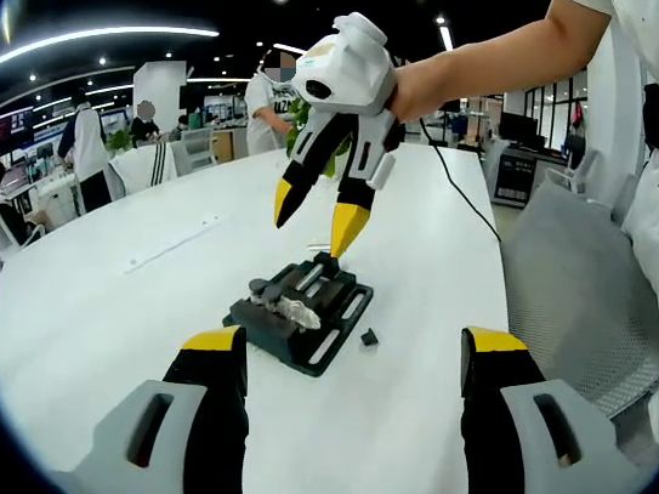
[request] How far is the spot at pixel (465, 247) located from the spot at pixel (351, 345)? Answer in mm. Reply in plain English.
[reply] ~305 millimetres
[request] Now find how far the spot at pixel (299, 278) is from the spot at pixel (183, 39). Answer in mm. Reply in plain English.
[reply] My estimate is 5750 millimetres.
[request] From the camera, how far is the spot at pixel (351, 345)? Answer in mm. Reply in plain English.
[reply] 265 millimetres from the camera.
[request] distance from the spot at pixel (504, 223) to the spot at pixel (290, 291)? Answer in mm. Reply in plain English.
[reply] ~2644 millimetres
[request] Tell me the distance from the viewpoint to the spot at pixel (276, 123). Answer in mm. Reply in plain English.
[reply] Around 1519 millimetres.
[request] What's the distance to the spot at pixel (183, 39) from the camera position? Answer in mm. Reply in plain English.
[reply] Around 3187 millimetres.
